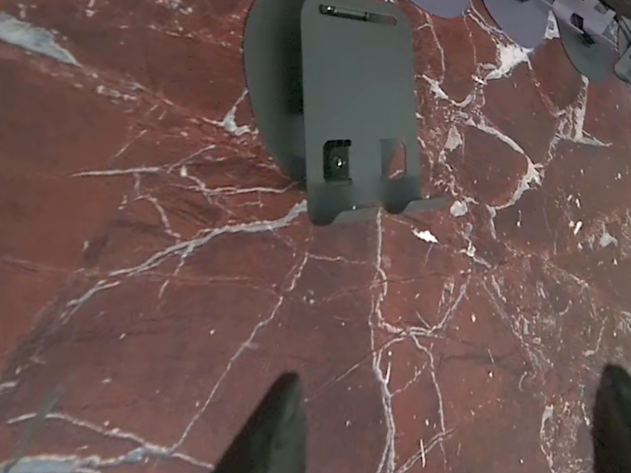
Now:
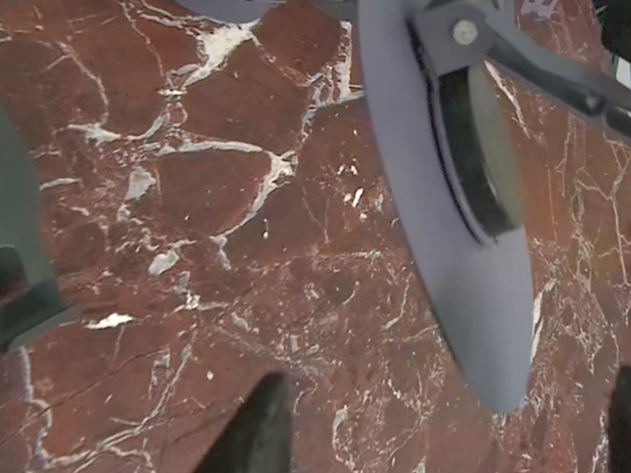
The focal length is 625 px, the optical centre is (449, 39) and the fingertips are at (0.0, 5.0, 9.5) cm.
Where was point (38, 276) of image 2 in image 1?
[413, 170]
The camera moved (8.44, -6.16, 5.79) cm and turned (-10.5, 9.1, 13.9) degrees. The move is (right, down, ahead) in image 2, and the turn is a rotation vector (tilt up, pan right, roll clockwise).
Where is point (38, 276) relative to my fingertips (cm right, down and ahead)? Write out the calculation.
In image 1: (413, 170)
Lens distortion: small
Without the rotation = (413, 170) rotated by (10.5, -9.1, -13.9) degrees = (333, 73)
Shift in x = 333 - 38 = 295 px
Pixels from centre = 333 - 449 = -116 px
Depth = (focal length · move right - pixels from centre · move ahead) / shift = (625 · 8.44 - (-116) · 5.79) / 295 = (5275 - (-671.64)) / 295 = 5946.64 / 295 = 20.2 cm
Right of the camera ≈ -13.3 cm
Down from the camera ≈ 7.2 cm
From the fingertips = (right, down, depth) - fingertips = (-13.3, 7.2, 20.2) - (0.0, 5.0, 9.5) = (-13.3, 2.2, 10.7) cm
Between the fingers? no
